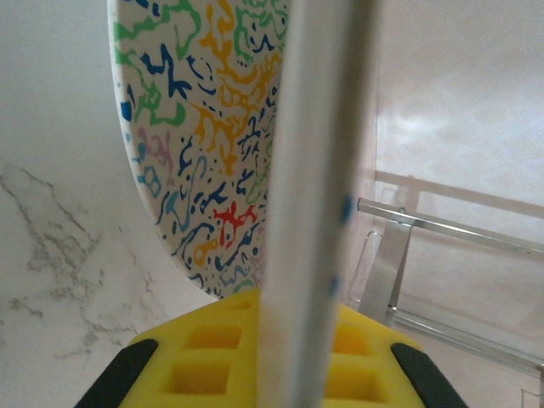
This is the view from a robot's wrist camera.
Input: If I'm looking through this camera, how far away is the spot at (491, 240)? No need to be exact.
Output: About 38 cm.
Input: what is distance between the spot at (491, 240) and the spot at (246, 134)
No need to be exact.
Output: About 36 cm.
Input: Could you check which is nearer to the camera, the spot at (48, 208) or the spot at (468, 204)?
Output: The spot at (48, 208).
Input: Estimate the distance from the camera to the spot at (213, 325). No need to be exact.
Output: About 7 cm.
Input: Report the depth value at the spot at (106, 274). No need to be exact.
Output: About 11 cm.
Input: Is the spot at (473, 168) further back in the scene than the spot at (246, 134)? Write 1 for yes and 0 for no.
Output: 1
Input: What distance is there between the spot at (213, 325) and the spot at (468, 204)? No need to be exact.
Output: About 49 cm.
